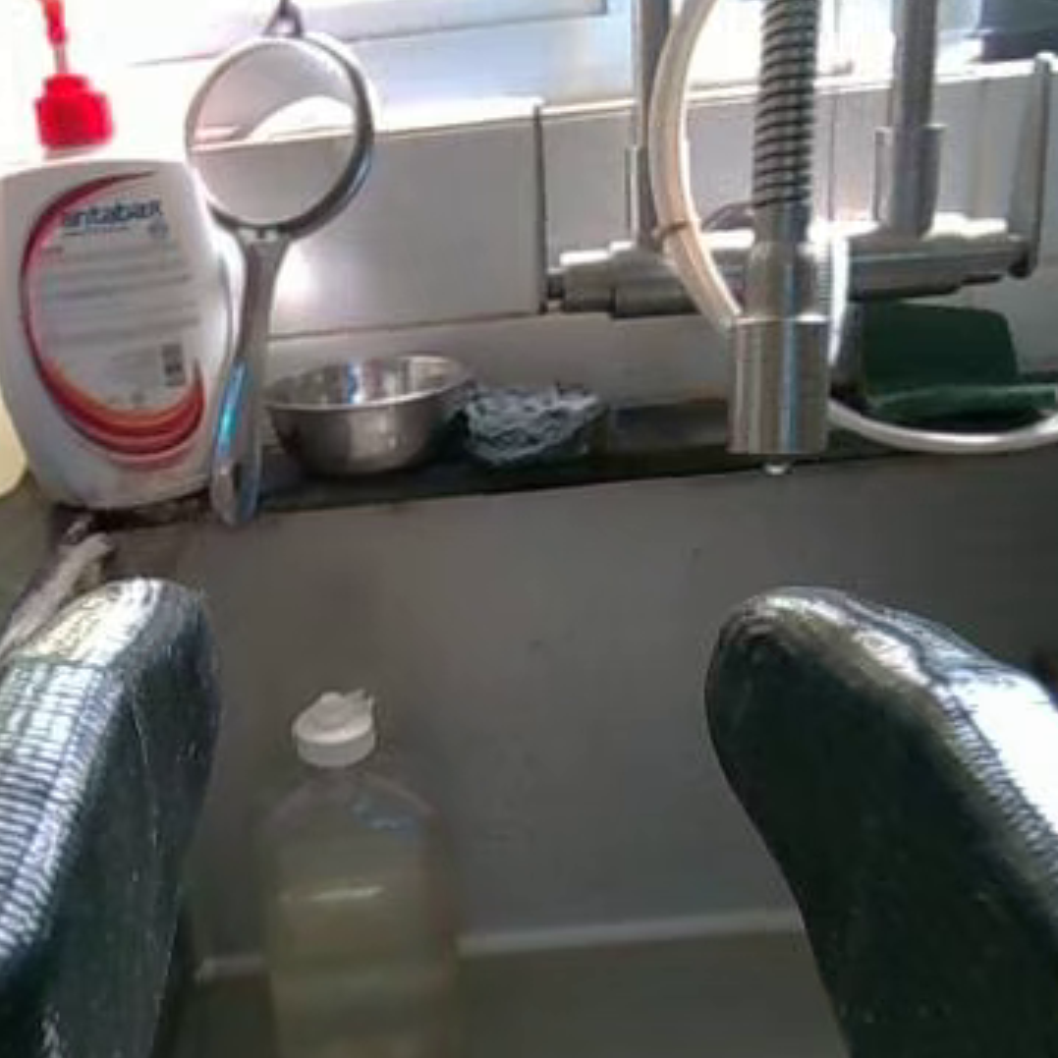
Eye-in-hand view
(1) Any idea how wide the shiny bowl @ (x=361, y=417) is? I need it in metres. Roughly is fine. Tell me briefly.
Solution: The estimated width of the shiny bowl @ (x=361, y=417) is 0.08 metres.
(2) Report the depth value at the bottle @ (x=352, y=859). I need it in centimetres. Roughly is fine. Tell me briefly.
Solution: Seen from the camera, the bottle @ (x=352, y=859) lies at a depth of 46 centimetres.
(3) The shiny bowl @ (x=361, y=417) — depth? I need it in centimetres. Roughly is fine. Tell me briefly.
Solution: The estimated depth of the shiny bowl @ (x=361, y=417) from the camera is 47 centimetres.
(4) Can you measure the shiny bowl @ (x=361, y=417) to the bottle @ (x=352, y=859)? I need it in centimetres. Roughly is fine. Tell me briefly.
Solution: The distance separating the shiny bowl @ (x=361, y=417) and the bottle @ (x=352, y=859) is roughly 17 centimetres.
